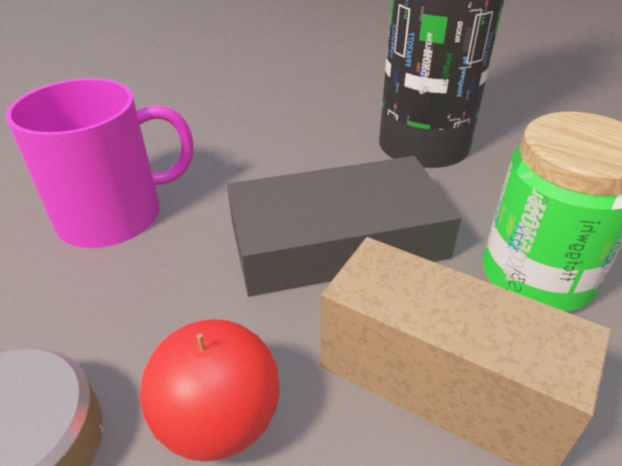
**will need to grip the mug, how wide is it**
0.11 meters.

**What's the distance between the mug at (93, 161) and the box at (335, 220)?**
0.17 meters.

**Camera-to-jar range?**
0.29 meters.

